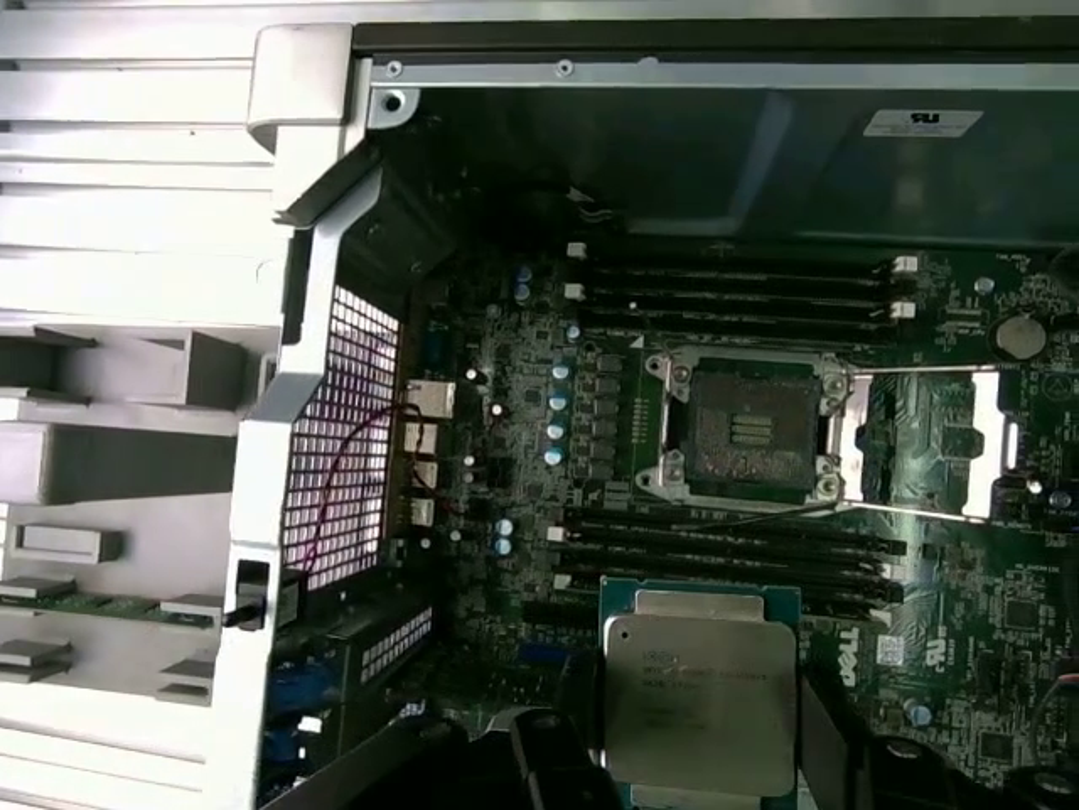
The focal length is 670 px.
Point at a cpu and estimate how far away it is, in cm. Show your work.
Pixel: (700, 692)
Opposite edges: (604, 694), (798, 694)
Apparent size = 798 − 604 = 194 px
Actual size ≈ 4.0 cm
Distance = focal length × actual size ÷ apparent size = 670 × 4.0 ÷ 194 = 13.8 cm
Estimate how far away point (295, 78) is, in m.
0.193
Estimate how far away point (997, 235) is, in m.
0.273
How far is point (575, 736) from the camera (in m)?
0.106
